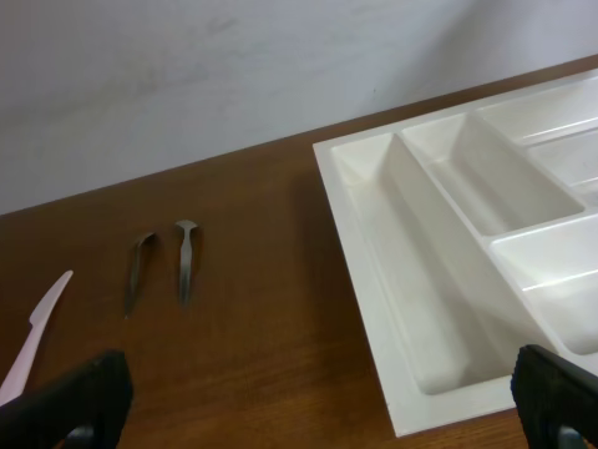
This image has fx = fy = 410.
in-plane offset from the gripper's centerline to the pale pink knife:
Left 0.26 m / down 0.19 m.
the thin metal utensil @ (183, 223) left-right relation to gripper:
Left.
depth of the thin metal utensil @ (183, 223):
0.47 m.
forward gap from the gripper tips along the gripper's pointing direction to the pale pink knife:
0.17 m.
